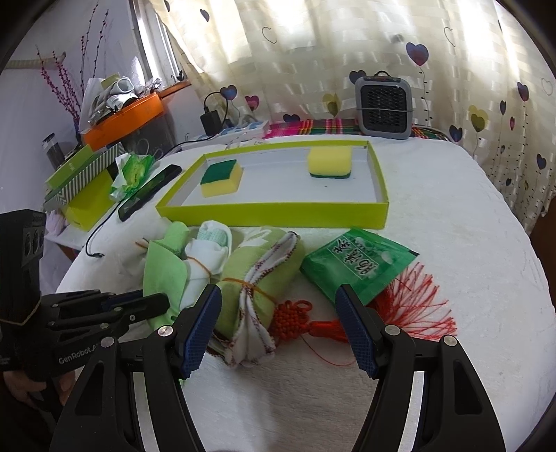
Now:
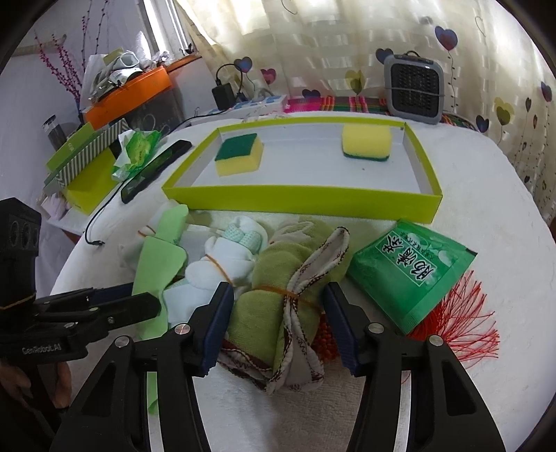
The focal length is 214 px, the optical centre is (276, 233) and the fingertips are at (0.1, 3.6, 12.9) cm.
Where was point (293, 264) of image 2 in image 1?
[250, 261]
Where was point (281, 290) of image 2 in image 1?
[240, 281]
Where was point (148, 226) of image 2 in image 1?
[145, 239]
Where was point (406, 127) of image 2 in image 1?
[368, 146]
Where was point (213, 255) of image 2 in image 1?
[193, 256]
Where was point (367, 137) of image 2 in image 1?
[329, 158]
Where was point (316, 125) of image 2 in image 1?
[288, 150]
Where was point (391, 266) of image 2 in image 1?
[339, 264]
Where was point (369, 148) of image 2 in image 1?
[331, 167]
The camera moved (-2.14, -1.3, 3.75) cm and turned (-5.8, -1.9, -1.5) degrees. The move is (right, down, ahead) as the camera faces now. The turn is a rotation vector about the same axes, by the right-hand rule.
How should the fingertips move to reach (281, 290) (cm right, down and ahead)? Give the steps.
In image 1: (240, 281)
Lens distortion: small
Without the rotation = (240, 281) rotated by (5.8, 1.9, 1.5) degrees = (247, 258)
Shift in x = 247 - 281 = -34 px
Pixels from centre = 247 - 276 = -29 px
Depth = (focal length · move right - pixels from centre · move ahead) / shift = (214 · (-2.14) - (-29) · 3.75) / (-34) = (-457.96 - (-108.75)) / (-34) = -349.21 / (-34) = 10.3 cm
Right of the camera = (x - centre x) · depth / focal length = (281 - 276) · 10.3 / 214 = 0.2 cm
Down from the camera = (y - centre y) · depth / focal length = (290 - 233) · 10.3 / 214 = 2.7 cm
From the fingertips = (right, down, depth) - fingertips = (0.2, 2.7, 10.3) - (0.1, 3.6, 12.9) = (0.1, -0.9, -2.6) cm
If I closed now, would that point be between the fingertips? maybe
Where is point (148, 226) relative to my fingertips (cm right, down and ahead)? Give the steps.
In image 1: (145, 239)
Lens distortion: too large to triangulate
Estimated depth ≈ 18.6 cm
Right of the camera ≈ -12.8 cm
Down from the camera ≈ -0.7 cm
From the fingertips = (right, down, depth) - fingertips = (-12.8, -0.7, 18.6) - (0.1, 3.6, 12.9) = (-12.9, -4.3, 5.7) cm
If I closed now, would that point be between the fingertips? no
